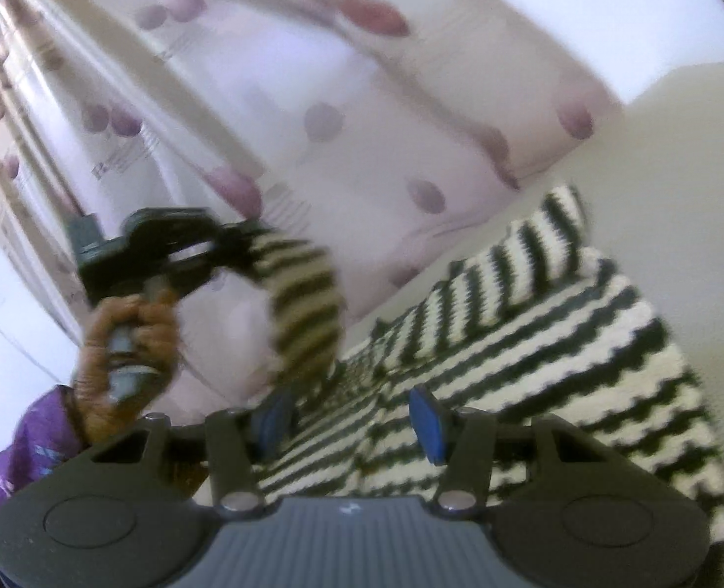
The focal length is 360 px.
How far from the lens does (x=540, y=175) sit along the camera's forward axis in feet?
1.83

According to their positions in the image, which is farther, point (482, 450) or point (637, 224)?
point (637, 224)

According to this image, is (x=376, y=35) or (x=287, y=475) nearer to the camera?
(x=287, y=475)

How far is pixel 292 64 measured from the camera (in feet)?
1.95

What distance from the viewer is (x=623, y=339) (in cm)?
15.1

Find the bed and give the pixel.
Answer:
(675, 99)

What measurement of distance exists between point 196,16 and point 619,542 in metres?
0.94

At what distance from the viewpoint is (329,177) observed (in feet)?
2.21

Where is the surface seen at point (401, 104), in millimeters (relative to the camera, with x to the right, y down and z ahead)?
(71, -334, 594)

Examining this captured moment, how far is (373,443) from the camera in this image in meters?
0.28

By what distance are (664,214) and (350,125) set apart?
551 millimetres

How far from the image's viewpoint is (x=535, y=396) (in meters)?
0.18

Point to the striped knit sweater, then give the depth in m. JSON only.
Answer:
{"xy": [527, 332], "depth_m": 0.233}

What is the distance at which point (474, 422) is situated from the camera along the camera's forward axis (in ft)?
0.28

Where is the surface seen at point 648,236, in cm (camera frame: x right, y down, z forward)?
(19.9, -4.2, 20.0)

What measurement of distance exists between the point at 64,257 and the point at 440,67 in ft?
4.74

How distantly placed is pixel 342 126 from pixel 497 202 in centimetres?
31.0

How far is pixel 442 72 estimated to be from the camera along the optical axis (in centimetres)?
52.2

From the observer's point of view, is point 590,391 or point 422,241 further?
point 422,241
